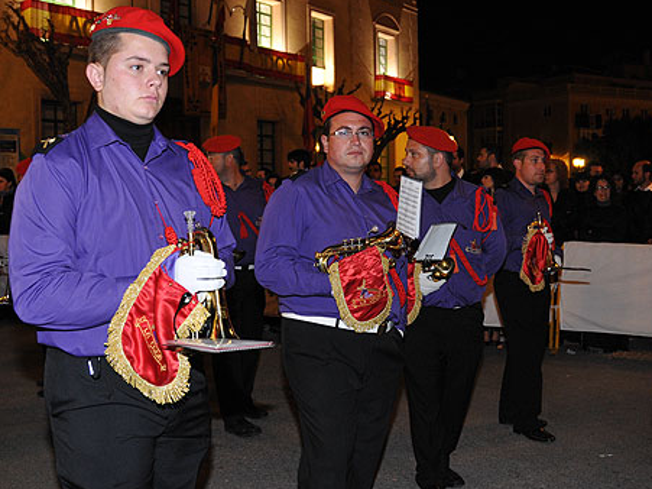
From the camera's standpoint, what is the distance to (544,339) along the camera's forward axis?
6.49 m

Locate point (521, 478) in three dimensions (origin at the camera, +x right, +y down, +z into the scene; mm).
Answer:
(1430, 1710, 5447)

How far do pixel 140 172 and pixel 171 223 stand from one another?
20 cm

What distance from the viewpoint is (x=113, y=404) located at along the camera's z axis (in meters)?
2.39

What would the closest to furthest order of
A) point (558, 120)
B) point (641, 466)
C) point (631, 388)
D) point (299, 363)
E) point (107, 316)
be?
point (107, 316) → point (299, 363) → point (641, 466) → point (631, 388) → point (558, 120)

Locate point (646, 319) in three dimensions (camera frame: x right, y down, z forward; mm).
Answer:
(4195, 970, 9678)

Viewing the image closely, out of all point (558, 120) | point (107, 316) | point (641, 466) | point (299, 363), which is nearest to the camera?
point (107, 316)

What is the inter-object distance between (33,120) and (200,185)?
1890cm

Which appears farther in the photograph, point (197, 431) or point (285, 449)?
point (285, 449)

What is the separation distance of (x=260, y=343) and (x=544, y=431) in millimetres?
4828

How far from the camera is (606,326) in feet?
32.3

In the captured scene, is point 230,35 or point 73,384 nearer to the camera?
point 73,384

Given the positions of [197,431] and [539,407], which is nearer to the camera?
[197,431]

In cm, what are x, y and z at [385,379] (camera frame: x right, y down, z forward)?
(32, 72, 393)

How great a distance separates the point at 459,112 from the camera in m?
62.5

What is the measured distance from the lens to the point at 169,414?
248cm

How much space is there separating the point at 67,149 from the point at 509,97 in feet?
232

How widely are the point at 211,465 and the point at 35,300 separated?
3800 mm

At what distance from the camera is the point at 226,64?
25.1m

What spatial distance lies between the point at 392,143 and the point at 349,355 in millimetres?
30485

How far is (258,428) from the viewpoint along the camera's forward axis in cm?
646

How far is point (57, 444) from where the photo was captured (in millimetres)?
2437

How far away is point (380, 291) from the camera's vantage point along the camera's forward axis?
3767mm
